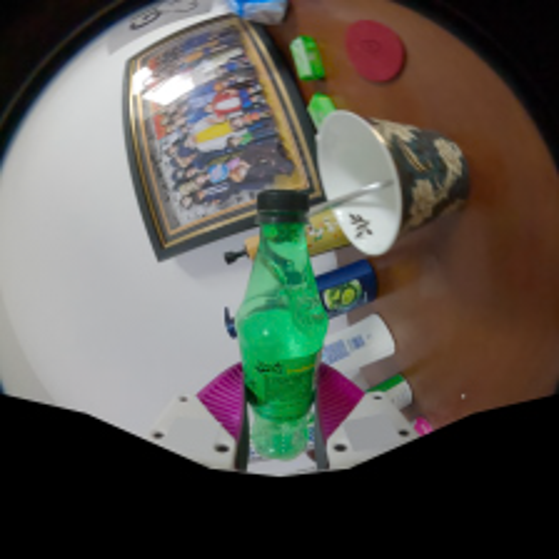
**Question:** depth of the white paper cup seen at [358, 170]
**Answer:** 5.9 inches.

**Question:** Is pixel [348, 150] less than 3 inches from the camera?
**Answer:** No.

**Question:** I'd like the distance from the camera to pixel [465, 280].
**Answer:** 5.4 inches.

**Question:** In this picture, how far from the camera is the green plastic bottle seen at [278, 313]?
**Answer:** 3.7 inches.

**Question:** Could you estimate how far pixel [133, 143] is from the camera?
**Answer:** 11.4 inches.

**Question:** Find the distance between pixel [178, 378] and the camera.
**Answer:** 20.8 inches.

**Question:** Let me know whether pixel [280, 173] is farther from the camera than 28 inches.
**Answer:** No.

